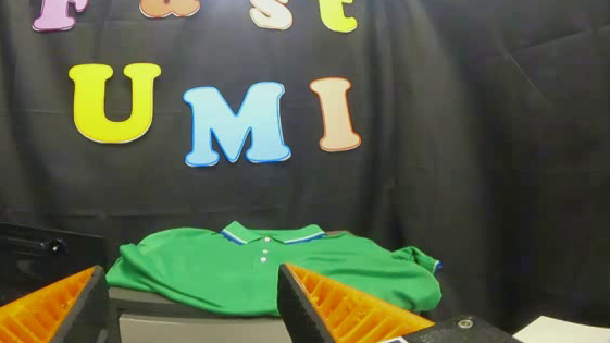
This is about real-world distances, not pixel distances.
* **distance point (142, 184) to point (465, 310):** 1.14 meters
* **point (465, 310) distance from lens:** 0.95 meters
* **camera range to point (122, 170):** 1.04 meters
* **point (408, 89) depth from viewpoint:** 1.23 meters
